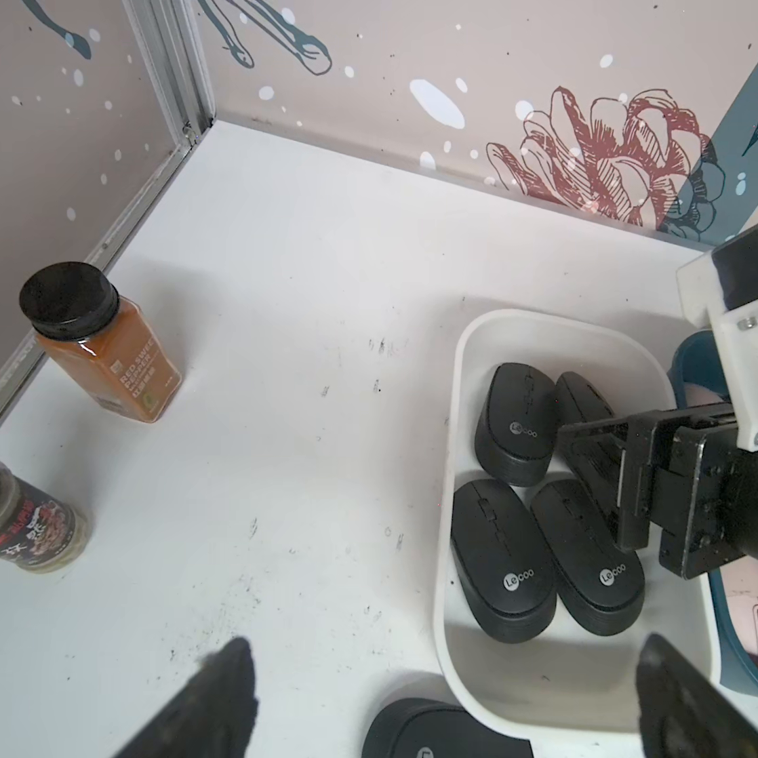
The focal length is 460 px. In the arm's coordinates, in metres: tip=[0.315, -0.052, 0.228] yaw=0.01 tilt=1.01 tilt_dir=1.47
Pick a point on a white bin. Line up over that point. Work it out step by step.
White bin: pixel (555, 695)
Spot straight below the gripper: (381, 676)
Error right in the picture ≈ 0.108 m
Error up in the picture ≈ -0.010 m
Picture right, in the arm's axes = (cos(yaw), sin(yaw)) = (cos(0.01), sin(0.01)) = (1.000, 0.010)
Picture up, in the arm's axes = (-sin(yaw), cos(yaw)) = (-0.010, 1.000)
Move = error right · picture right + error up · picture up = 0.108 · (1.000, 0.010) + (-0.010) · (-0.010, 1.000) = (0.108, -0.009) m
Goal = tip + move = (0.315, -0.052) + (0.108, -0.009) = (0.423, -0.061) m
Distance to move = √(0.108² + (-0.009)²) = 0.108 m
Lined up before moving (within 0.02 m)? 0.108 ≥ 0.02, so no
